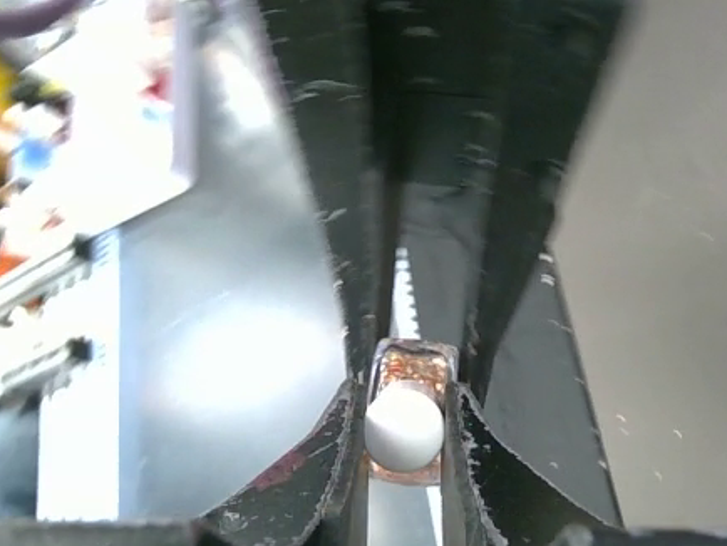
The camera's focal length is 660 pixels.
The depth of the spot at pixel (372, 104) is 13.8 centimetres.
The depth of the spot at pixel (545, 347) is 44.5 centimetres.
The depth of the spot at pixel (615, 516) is 38.8 centimetres.
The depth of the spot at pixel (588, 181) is 46.4 centimetres.
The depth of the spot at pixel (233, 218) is 66.8 centimetres.
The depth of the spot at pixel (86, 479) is 68.6 centimetres.
